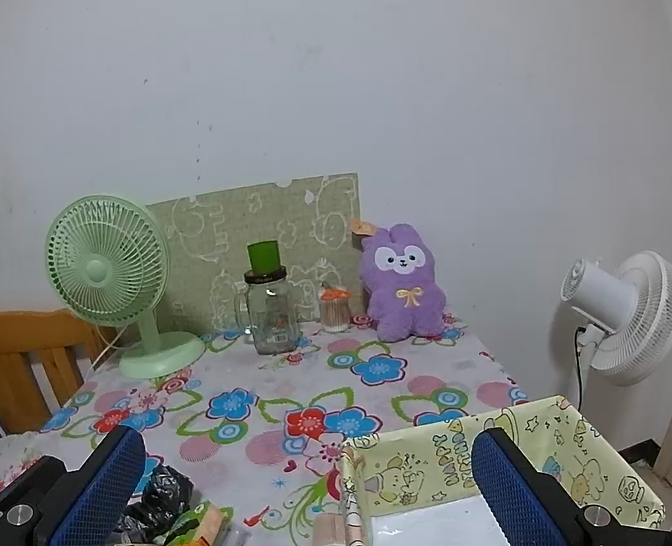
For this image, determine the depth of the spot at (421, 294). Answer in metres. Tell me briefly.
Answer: 0.658 m from the camera.
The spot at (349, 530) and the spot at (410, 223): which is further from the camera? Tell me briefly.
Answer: The spot at (410, 223), it's more distant.
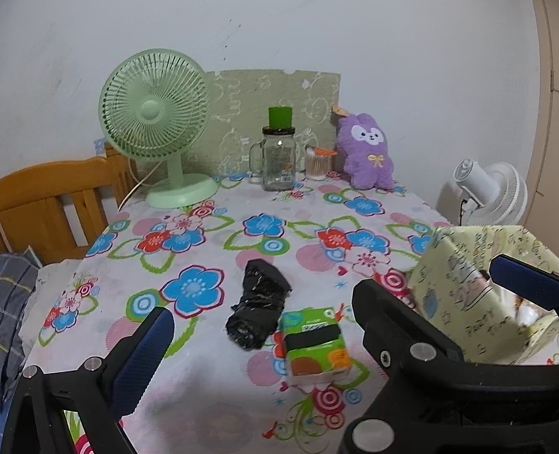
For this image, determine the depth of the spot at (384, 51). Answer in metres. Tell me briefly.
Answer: 0.568 m from the camera.
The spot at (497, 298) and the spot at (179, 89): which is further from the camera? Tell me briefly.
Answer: The spot at (179, 89), it's more distant.
